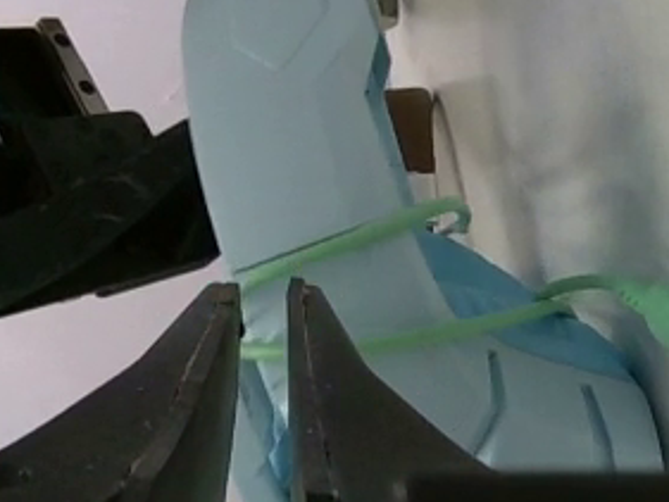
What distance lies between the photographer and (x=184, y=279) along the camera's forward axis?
36.17 inches

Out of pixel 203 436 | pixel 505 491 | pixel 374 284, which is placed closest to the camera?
pixel 505 491

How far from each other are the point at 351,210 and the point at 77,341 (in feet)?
2.647

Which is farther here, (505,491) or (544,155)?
(544,155)

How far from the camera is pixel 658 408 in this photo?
0.214 m

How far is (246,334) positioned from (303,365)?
0.281ft

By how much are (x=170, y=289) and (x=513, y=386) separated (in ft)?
2.491

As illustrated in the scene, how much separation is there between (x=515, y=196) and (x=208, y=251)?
0.121 metres

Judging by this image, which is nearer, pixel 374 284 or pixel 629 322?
pixel 374 284

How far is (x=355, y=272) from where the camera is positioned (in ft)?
0.601

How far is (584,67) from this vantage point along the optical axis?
232 millimetres

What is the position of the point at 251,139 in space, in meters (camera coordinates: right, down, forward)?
(-0.017, -0.023, 0.193)

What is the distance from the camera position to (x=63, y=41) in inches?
12.76

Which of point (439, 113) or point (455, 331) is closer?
point (455, 331)

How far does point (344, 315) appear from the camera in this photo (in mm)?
183

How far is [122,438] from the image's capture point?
8.4 cm

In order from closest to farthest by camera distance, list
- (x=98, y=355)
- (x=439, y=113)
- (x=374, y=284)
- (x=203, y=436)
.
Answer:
(x=203, y=436) → (x=374, y=284) → (x=439, y=113) → (x=98, y=355)

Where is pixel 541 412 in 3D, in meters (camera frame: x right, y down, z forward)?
(0.042, 0.032, 0.191)

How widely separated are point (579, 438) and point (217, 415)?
4.04 inches

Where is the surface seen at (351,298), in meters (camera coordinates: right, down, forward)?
(0.003, 0.009, 0.183)

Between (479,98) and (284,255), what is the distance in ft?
0.751

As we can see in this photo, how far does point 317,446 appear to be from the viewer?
0.086m

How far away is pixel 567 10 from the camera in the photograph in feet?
0.782
